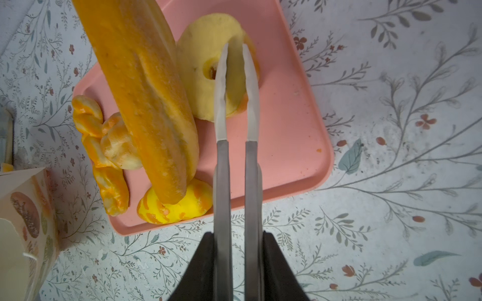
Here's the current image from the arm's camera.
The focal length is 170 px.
The fingertips would come level with the yellow loaf at pixel column 129, row 34 after a forward move of 0.051 metres.
Moving straight along its axis, the tool tip reaches the level of the pink tray at pixel column 295, row 152 after 0.097 metres.
In the left-right direction, the yellow loaf at pixel column 129, row 34 is displaced from the claw by 0.061 metres to the left.
The end effector points straight at the pink tray at pixel column 295, row 152 after shifting 0.062 metres to the right and 0.001 metres up.
For the arm to point straight at the yellow loaf at pixel column 129, row 34, its up/down shift in the gripper's own frame is 0.098 metres up.
